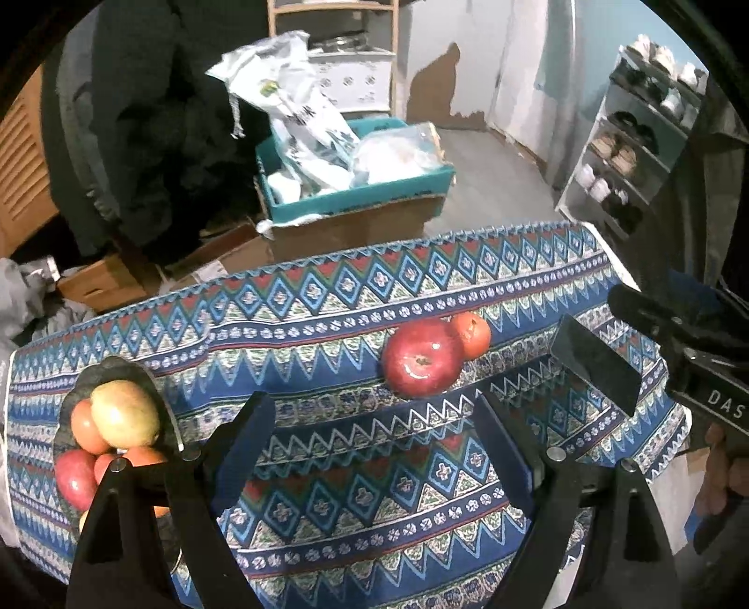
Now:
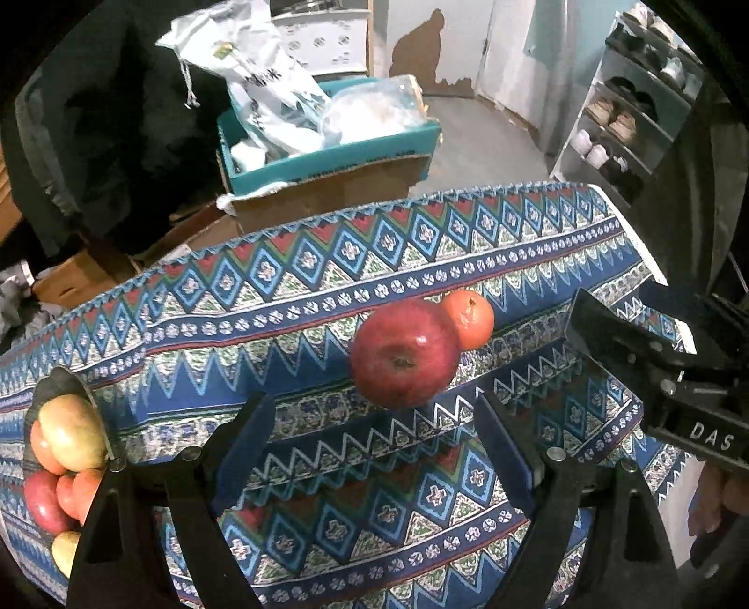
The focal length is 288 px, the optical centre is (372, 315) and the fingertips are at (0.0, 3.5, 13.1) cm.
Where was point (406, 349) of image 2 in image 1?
[425, 354]
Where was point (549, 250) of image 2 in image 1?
[541, 282]
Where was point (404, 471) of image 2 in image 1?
[419, 451]
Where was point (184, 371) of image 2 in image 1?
[244, 365]
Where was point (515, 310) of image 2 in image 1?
[509, 331]
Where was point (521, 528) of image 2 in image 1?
[512, 504]
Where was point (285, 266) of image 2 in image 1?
[329, 288]
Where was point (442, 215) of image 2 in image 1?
[453, 253]
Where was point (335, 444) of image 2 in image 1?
[366, 427]
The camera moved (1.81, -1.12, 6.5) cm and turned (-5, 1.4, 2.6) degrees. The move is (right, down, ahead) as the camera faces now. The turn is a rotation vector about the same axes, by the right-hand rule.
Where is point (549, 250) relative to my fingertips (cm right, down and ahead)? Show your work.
Same point in image 1: (541, 282)
Lens distortion: too large to triangulate
Estimated depth ≈ 27.2 cm
Right of the camera ≈ 19.9 cm
Down from the camera ≈ -7.3 cm
Offset = (right, down, depth) - fingertips = (19.9, -7.3, 27.2) - (0.0, 3.5, 13.1) = (19.9, -10.8, 14.1) cm
Is that point where the fingertips would close? no
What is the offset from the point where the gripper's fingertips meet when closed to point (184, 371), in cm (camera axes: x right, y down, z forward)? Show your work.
Same point in image 1: (244, 365)
Lens distortion: too large to triangulate
Estimated depth ≈ 17.4 cm
Right of the camera ≈ -13.7 cm
Down from the camera ≈ 4.1 cm
Offset = (right, down, depth) - fingertips = (-13.7, 4.1, 17.4) - (0.0, 3.5, 13.1) = (-13.7, 0.6, 4.3) cm
Is that point where the fingertips would close? no
